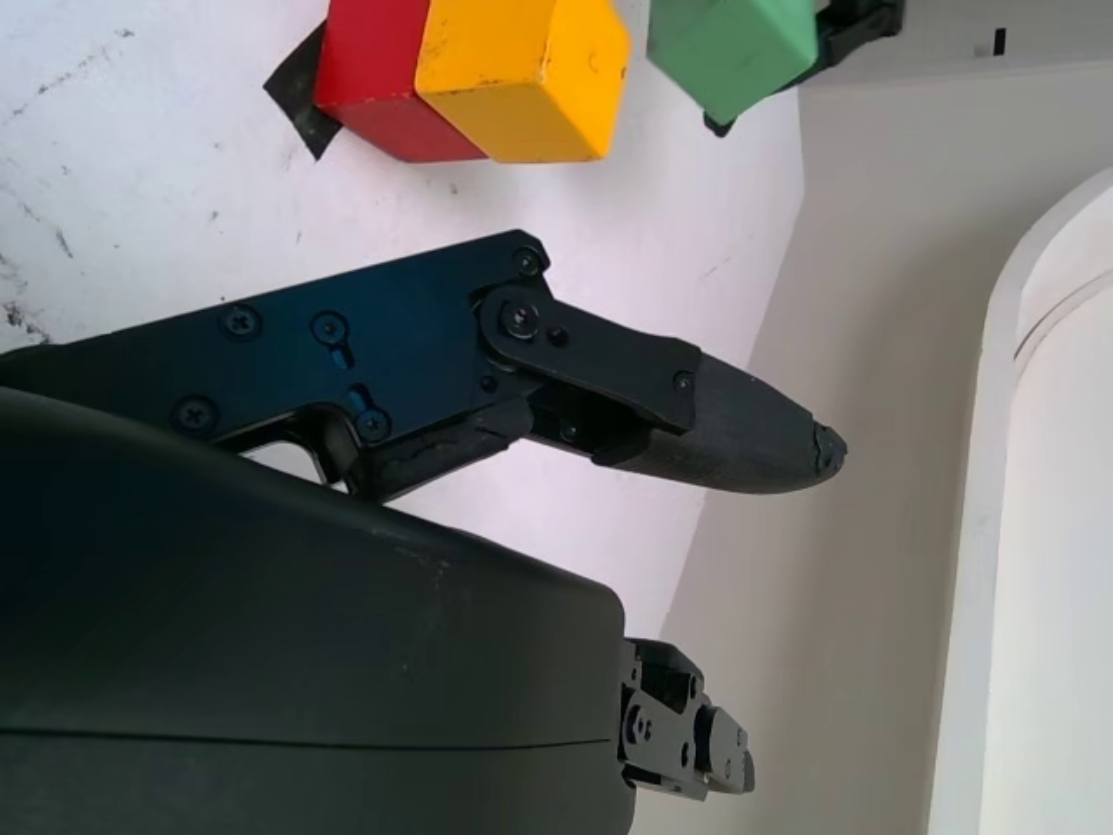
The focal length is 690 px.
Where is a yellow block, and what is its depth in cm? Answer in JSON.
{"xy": [527, 73], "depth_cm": 19.2}
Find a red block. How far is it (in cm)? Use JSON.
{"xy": [373, 35], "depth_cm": 22.3}
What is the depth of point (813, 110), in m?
1.33
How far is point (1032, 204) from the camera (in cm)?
106.8
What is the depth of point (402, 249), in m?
0.29
